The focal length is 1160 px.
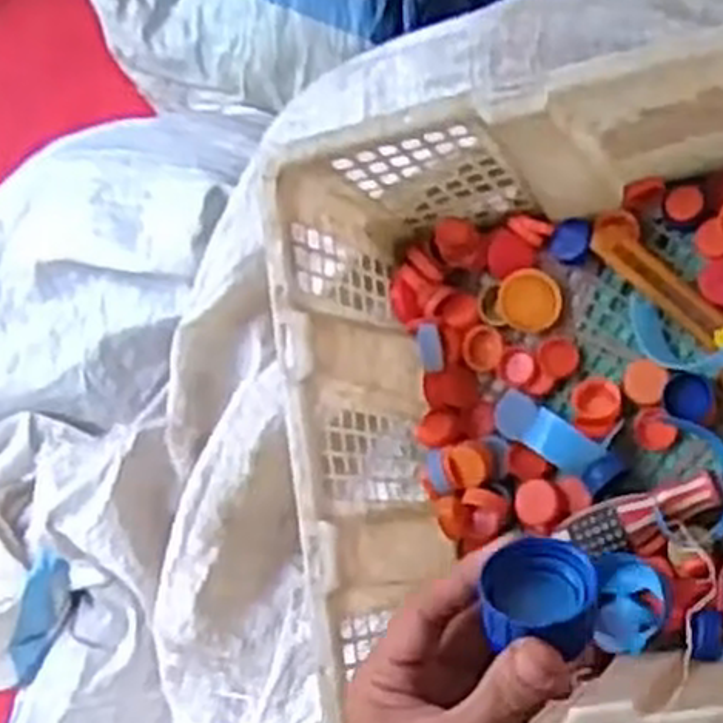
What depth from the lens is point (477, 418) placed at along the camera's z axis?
0.79 m

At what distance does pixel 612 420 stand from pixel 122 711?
1.911 feet

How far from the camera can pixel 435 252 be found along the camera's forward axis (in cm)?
79.9

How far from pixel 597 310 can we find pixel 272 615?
314 millimetres

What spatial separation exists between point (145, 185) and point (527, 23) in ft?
1.34

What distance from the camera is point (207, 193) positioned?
1.02 metres

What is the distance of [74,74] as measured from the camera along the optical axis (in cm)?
183.6

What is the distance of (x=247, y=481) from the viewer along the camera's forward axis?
810 mm

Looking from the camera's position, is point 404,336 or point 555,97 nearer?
point 555,97

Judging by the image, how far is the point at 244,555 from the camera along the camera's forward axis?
0.82 metres

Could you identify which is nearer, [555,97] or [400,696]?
[400,696]

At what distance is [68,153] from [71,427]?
9.39 inches

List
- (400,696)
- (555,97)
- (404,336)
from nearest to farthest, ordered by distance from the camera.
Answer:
(400,696) → (555,97) → (404,336)

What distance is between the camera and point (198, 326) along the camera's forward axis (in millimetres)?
860

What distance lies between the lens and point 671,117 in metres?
0.67

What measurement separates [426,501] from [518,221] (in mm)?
198

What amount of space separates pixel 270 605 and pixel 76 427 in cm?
33.0

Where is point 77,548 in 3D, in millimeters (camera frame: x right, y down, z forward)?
(-215, 147, 945)

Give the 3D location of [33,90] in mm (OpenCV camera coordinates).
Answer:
(-464, -389, 1848)

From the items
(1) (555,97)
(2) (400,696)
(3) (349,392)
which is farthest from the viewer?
(3) (349,392)

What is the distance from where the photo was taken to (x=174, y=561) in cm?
86.8

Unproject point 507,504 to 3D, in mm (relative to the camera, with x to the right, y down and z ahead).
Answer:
(98, 96, 765)

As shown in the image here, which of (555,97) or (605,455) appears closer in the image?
(555,97)
